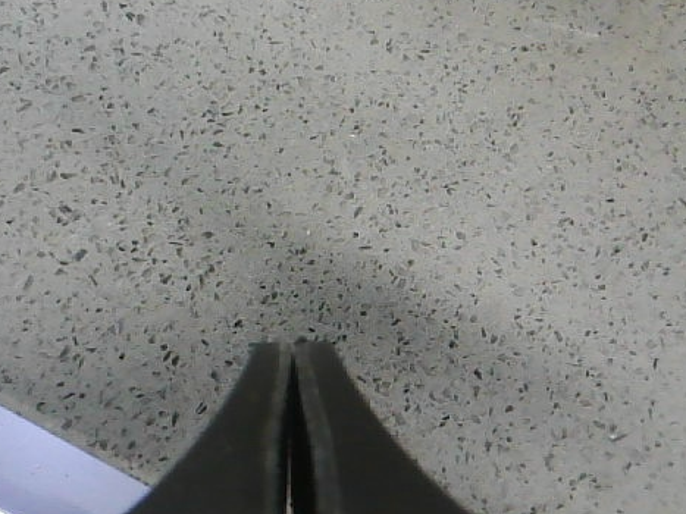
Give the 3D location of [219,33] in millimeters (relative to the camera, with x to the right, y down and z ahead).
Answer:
(-40, -72, 228)

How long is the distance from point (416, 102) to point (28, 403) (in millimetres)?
147

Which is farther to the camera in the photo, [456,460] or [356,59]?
[356,59]

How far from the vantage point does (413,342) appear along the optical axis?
21.0 cm

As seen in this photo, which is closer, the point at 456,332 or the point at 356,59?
the point at 456,332

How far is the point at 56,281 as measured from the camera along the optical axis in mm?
193

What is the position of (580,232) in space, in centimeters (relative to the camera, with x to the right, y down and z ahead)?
(7.4, -0.8, 23.4)

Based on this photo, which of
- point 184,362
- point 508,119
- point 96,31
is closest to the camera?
point 184,362

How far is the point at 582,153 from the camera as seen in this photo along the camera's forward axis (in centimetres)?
24.4

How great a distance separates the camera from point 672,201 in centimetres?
24.6

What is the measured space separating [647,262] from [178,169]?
148 mm

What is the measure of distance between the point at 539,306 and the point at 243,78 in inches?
4.51

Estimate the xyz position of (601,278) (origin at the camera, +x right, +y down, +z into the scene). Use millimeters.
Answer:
(79, 6, 231)

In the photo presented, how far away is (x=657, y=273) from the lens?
23.6 centimetres

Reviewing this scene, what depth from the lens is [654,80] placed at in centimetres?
26.2

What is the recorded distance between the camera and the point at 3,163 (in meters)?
0.20

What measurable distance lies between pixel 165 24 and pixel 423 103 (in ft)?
0.29

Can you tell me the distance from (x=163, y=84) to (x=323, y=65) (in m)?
0.05

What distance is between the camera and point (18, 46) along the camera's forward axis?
8.27 inches

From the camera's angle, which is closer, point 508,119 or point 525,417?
point 525,417

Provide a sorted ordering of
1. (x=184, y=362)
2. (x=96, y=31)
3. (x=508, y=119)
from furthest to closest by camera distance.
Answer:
(x=508, y=119), (x=96, y=31), (x=184, y=362)

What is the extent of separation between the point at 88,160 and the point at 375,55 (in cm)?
9.9

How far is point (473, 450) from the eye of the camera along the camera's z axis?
0.20 metres
